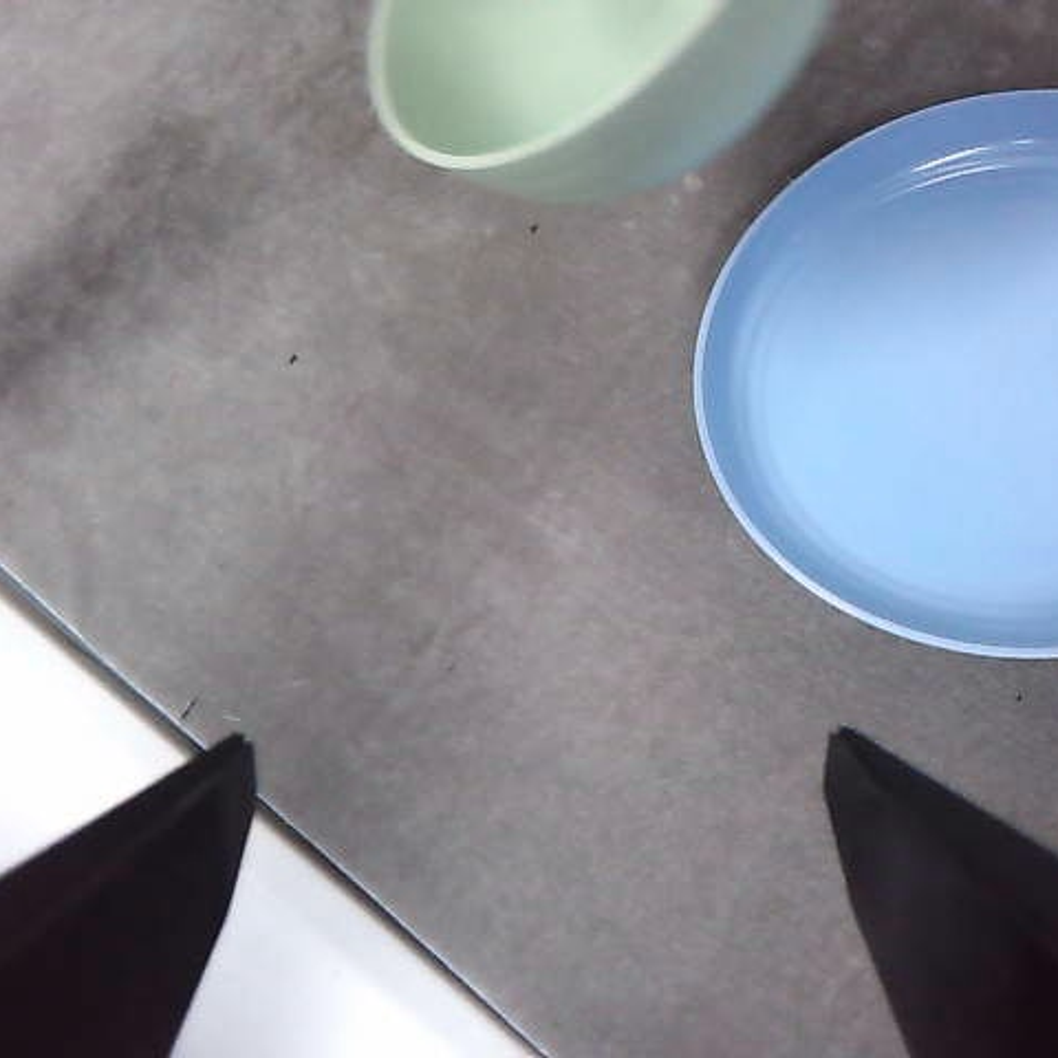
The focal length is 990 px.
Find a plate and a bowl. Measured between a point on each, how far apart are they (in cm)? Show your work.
Plate: at (986, 373), depth ≈ 34.3 cm
Bowl: at (576, 87), depth ≈ 35.2 cm
Difference in the image plane ≈ 17.4 cm
Depth difference = 35.2 − 34.3 = 0.9 cm
Distance = √(difference in the image plane² + depth difference²) = √(17.4² + 0.9²) = 17.4 cm
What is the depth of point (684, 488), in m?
0.370
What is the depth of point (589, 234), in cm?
42.1
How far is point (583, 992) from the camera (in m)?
0.322
